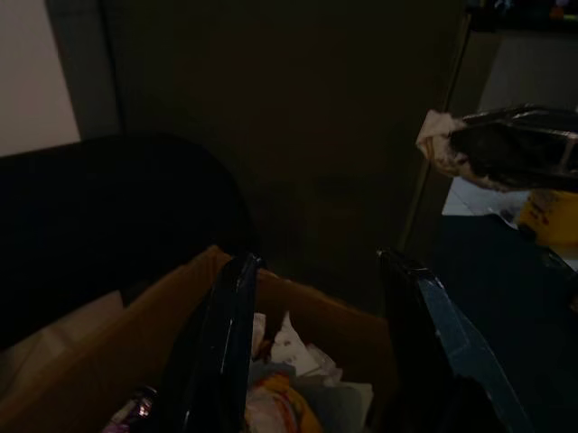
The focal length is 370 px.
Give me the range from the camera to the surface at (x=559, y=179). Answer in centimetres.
Around 13.4 cm
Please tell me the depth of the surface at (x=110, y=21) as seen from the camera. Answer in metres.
Around 0.474 m
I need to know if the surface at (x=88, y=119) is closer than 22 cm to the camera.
No
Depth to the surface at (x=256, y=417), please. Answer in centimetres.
Around 29.6 cm
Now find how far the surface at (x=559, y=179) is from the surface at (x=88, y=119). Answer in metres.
Around 0.472 m
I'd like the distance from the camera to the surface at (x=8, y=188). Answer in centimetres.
Around 35.1 cm
